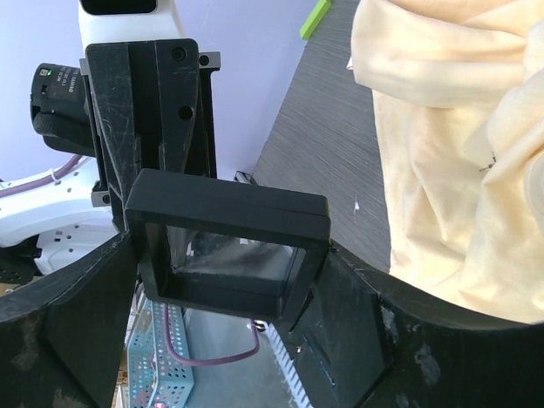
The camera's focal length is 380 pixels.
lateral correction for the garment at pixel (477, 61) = right
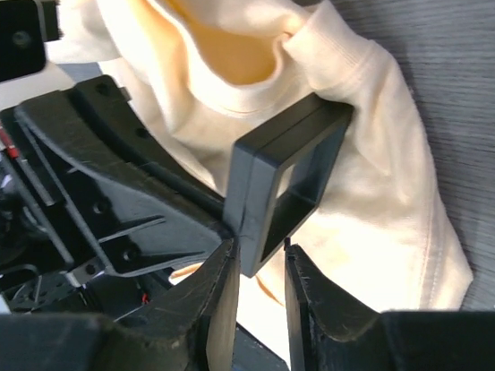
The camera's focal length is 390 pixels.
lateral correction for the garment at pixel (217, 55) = left
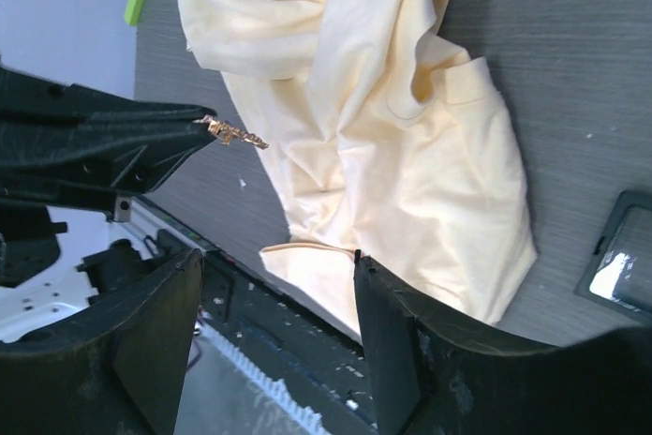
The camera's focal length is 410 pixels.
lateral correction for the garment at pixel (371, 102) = right
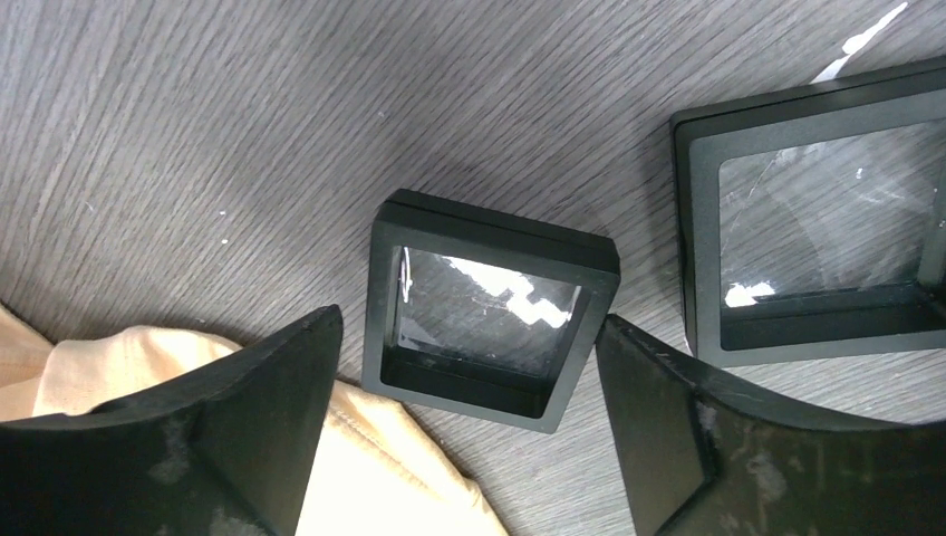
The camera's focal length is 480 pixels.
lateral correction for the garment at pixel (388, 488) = left
